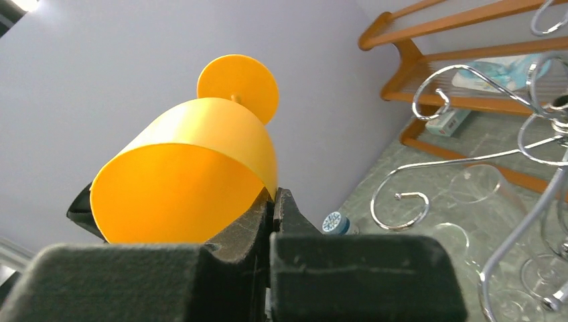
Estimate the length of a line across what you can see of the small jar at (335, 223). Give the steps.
Real size ≈ 7.2 cm
Opposite edges: (323, 223), (351, 223)
Size in the image = 351 − 323 = 28 px
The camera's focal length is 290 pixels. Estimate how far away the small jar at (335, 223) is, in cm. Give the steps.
Distance = focal length × real size / size in the image = 290 × 7.2 / 28 = 74.6 cm
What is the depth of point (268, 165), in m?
0.13
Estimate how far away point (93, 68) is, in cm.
65.8
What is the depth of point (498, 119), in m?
0.62
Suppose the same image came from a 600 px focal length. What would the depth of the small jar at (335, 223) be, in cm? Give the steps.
Distance = focal length × real size / size in the image = 600 × 7.2 / 28 = 154.3 cm
